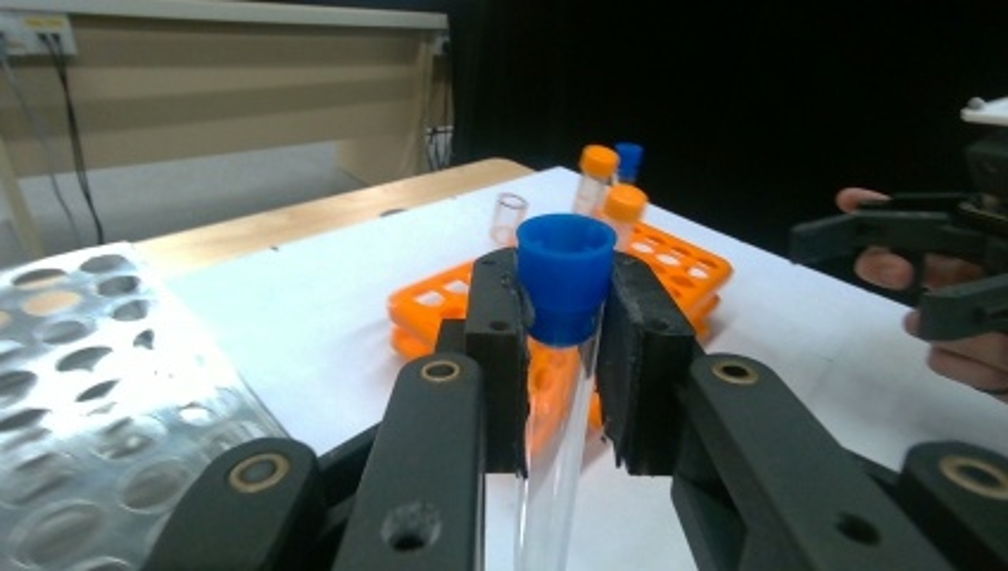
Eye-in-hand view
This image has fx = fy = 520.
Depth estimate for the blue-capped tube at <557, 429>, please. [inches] 3.9in
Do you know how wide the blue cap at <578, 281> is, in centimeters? 1.6cm
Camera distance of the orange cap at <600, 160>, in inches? 12.1in
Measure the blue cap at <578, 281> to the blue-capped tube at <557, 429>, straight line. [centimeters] 2.9cm
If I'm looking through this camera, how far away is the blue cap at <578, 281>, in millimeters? 94mm
